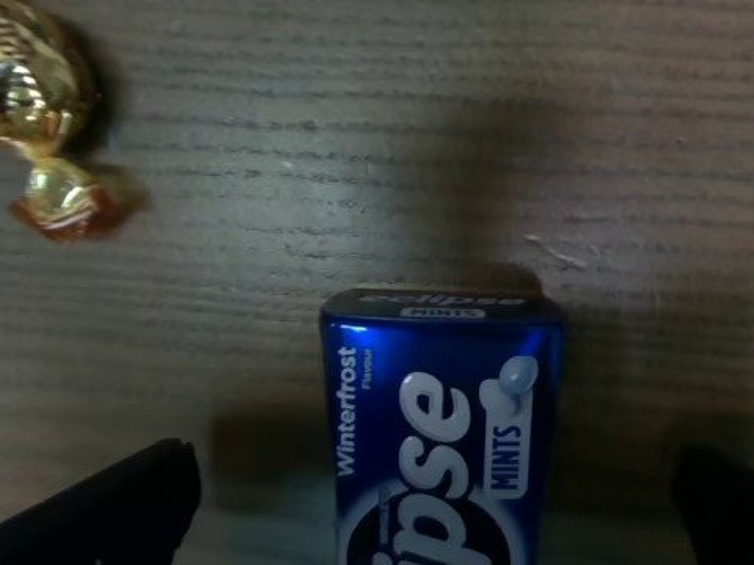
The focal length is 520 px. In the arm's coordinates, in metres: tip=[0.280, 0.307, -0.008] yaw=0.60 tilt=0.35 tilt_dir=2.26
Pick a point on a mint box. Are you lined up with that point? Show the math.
Mint box: pixel (443, 424)
Going straight down, the gripper lands at: (443, 445)
Error right in the image ≈ 0.001 m
Error up in the image ≈ 0.012 m
Image right, in the arm's axes = (cos(yaw), sin(yaw)) = (cos(0.60), sin(0.60)) = (0.825, 0.565)
Image up, in the arm's axes = (-sin(yaw), cos(yaw)) = (-0.565, 0.825)
Move = error right × image right + error up × image up = 0.001 × (0.825, 0.565) + 0.012 × (-0.565, 0.825) = (-0.006, 0.010) m
New position = tip + move = (0.280, 0.307) + (-0.006, 0.010) = (0.274, 0.317) m
Distance to move = √((-0.006)² + 0.010²) = 0.012 m
Lined up (within 0.02 m)? 0.012 < 0.02, so yes
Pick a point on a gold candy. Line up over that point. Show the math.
Gold candy: pixel (13, 94)
Going straight down, the gripper lands at: (443, 445)
Error right in the image ≈ -0.071 m
Error up in the image ≈ 0.062 m
Image right, in the arm's axes = (cos(yaw), sin(yaw)) = (cos(0.60), sin(0.60)) = (0.825, 0.565)
Image up, in the arm's axes = (-sin(yaw), cos(yaw)) = (-0.565, 0.825)
Move = error right × image right + error up × image up = -0.071 × (0.825, 0.565) + 0.062 × (-0.565, 0.825) = (-0.094, 0.011) m
New position = tip + move = (0.280, 0.307) + (-0.094, 0.011) = (0.186, 0.318) m
Distance to move = √((-0.094)² + 0.011²) = 0.095 m
Lined up before moving (within 0.02 m)? 0.095 ≥ 0.02, so no
